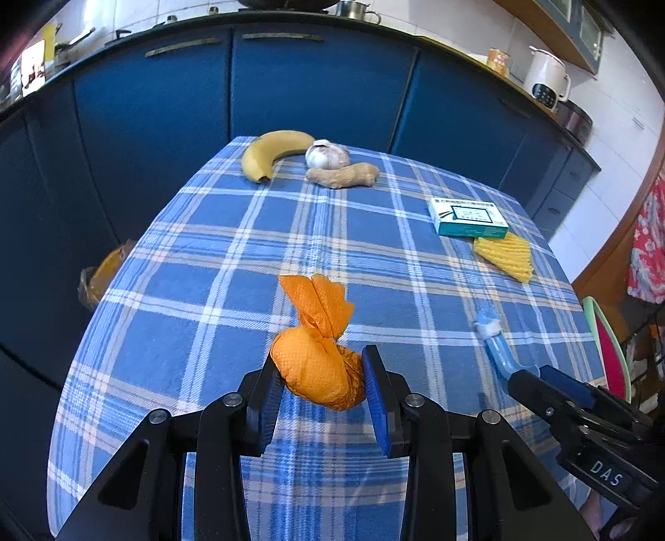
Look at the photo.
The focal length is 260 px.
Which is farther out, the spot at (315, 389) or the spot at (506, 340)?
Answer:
The spot at (506, 340).
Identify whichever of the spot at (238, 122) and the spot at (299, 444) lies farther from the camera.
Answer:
The spot at (238, 122).
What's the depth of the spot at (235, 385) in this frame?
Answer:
13.4 centimetres.
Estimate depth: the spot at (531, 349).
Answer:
17.7 centimetres.
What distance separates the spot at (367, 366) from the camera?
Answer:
10.4 centimetres.
